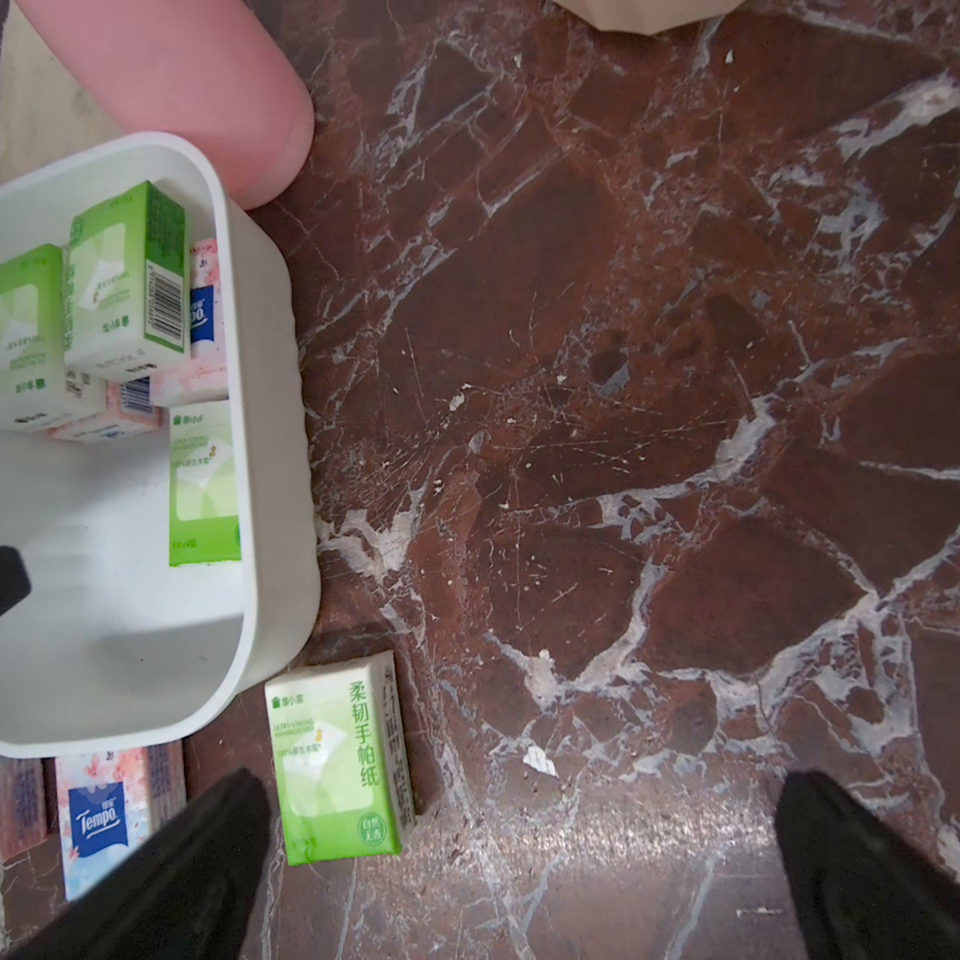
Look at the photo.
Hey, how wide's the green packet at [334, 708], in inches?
Around 2.2 inches across.
